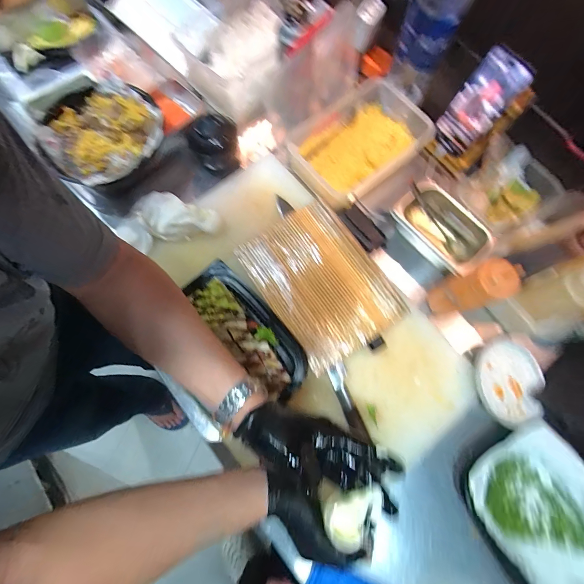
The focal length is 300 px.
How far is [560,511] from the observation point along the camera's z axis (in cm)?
45.6

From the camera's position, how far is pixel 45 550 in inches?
9.86

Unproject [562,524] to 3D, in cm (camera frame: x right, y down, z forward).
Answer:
(41.1, 35.3, 45.2)

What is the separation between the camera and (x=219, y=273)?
504 mm

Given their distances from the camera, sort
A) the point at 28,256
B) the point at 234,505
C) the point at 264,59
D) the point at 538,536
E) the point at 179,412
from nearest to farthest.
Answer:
the point at 28,256 → the point at 234,505 → the point at 538,536 → the point at 264,59 → the point at 179,412

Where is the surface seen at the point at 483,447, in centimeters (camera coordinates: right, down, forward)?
(30.0, 24.4, 46.5)

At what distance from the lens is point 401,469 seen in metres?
0.301

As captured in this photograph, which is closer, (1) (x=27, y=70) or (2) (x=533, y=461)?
(2) (x=533, y=461)

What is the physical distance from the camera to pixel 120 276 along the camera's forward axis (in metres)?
0.326

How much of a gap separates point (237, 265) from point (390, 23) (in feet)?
1.711

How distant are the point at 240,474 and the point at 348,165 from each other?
551 millimetres

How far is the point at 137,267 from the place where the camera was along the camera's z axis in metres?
0.340

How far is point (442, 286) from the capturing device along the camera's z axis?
1.723 feet

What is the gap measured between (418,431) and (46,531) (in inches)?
19.22

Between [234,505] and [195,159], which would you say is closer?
[234,505]

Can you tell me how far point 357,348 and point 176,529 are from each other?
33.7cm

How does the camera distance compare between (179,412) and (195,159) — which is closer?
(195,159)

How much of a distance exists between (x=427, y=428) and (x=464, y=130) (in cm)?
53.2

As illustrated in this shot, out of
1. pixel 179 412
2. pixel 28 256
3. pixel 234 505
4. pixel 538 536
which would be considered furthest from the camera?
pixel 179 412

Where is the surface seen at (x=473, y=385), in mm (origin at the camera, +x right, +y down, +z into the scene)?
(297, 153, 487)

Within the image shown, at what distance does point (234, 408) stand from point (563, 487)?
1.766 feet

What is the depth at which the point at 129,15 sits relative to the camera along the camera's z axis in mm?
789

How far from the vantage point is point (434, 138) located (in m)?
0.592
